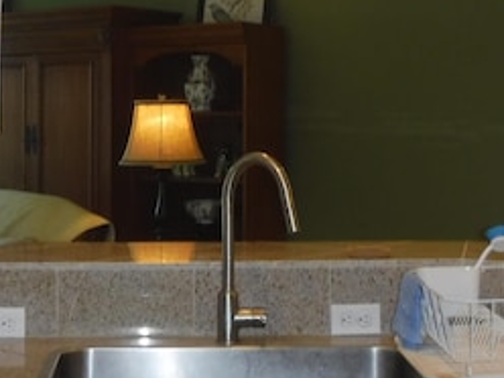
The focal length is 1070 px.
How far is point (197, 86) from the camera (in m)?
5.652
